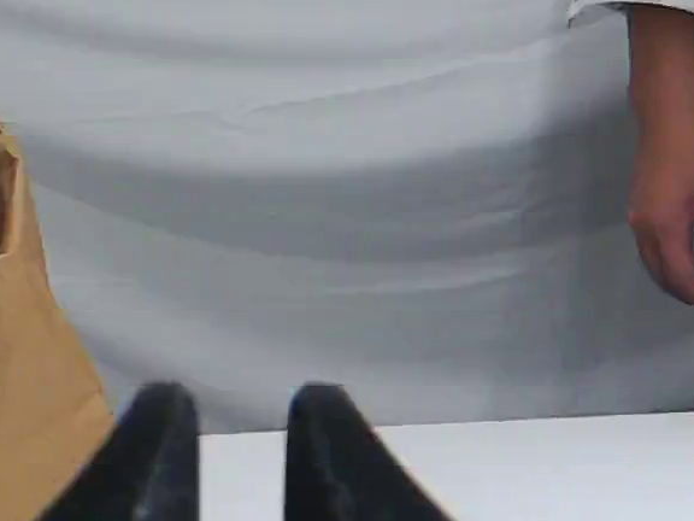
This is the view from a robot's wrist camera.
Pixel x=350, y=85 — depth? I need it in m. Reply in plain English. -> 1.30 m, roughly.
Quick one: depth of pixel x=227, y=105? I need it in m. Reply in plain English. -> Close to 1.34 m.
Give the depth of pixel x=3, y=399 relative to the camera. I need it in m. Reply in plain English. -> Its depth is about 0.42 m.
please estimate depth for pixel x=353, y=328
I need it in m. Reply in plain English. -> I'd estimate 1.40 m.
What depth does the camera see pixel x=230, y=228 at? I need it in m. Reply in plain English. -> I'd say 1.38 m.
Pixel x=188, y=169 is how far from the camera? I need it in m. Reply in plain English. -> Maybe 1.37 m.
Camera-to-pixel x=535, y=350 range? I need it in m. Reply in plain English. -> Somewhere near 1.37 m.
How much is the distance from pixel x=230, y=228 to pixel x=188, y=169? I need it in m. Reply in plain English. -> 0.09 m
